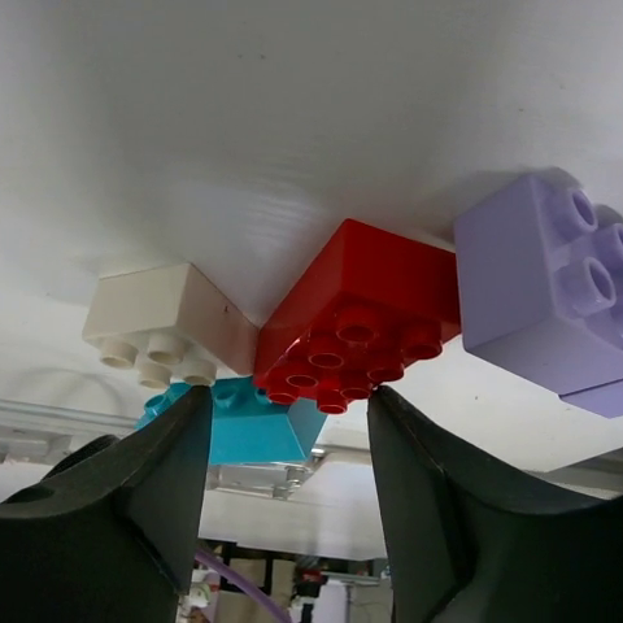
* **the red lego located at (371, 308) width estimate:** 1.3 inches
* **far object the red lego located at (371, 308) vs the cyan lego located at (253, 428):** The cyan lego
